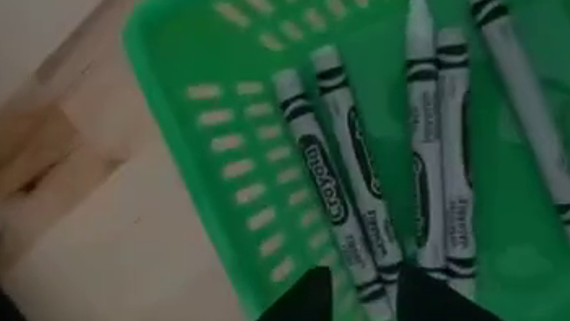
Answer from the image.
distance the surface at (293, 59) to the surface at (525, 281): 97 mm
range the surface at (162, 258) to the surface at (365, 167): 82 mm
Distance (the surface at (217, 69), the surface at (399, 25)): 56 mm
